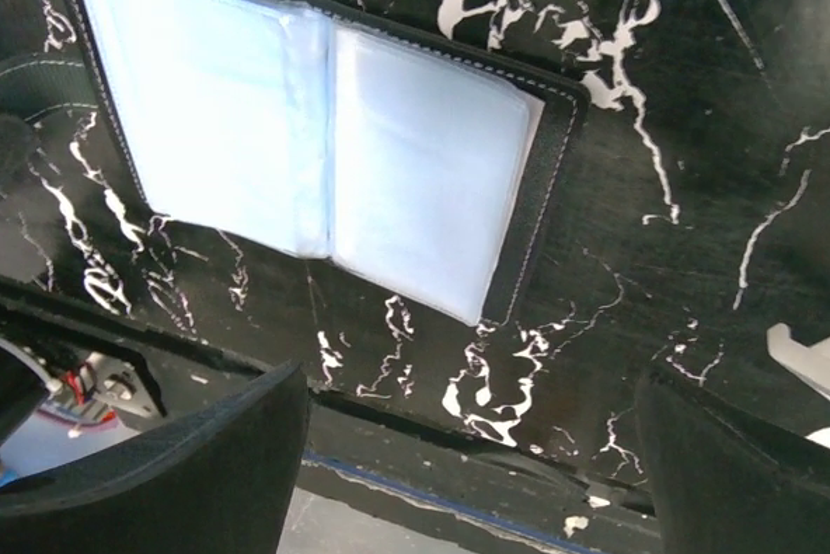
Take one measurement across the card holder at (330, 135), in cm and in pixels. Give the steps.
Physical size ≈ 16.4 cm
Edge pixels: (89, 59), (544, 211)
Apparent size = √((544 - 89)² + (211 - 59)²) = 480 px
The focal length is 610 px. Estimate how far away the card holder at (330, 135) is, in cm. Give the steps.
Distance = focal length × physical size / apparent size = 610 × 16.4 / 480 = 20.8 cm
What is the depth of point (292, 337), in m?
0.295
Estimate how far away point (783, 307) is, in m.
0.191
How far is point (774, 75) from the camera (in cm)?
14.4
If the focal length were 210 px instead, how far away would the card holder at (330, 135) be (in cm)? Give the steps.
Distance = focal length × physical size / apparent size = 210 × 16.4 / 480 = 7.2 cm
